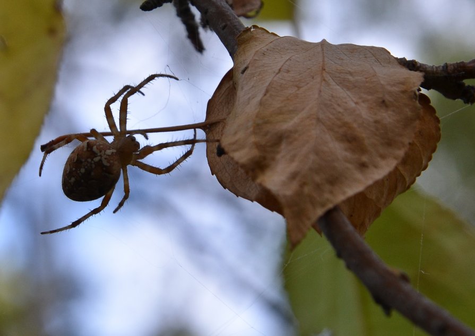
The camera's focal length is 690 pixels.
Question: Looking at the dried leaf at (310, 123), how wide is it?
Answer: 4.1 centimeters

